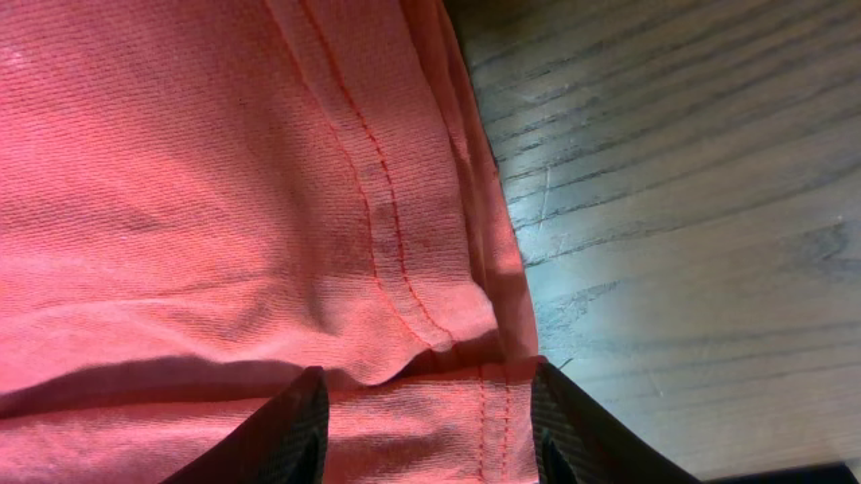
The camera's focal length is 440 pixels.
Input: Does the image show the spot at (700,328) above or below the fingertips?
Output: Above.
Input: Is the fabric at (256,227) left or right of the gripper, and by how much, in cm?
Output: 3.5 centimeters left.
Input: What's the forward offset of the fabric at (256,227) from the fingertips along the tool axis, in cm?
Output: 1.0 centimeters.
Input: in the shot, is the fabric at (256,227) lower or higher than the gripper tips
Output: Higher.
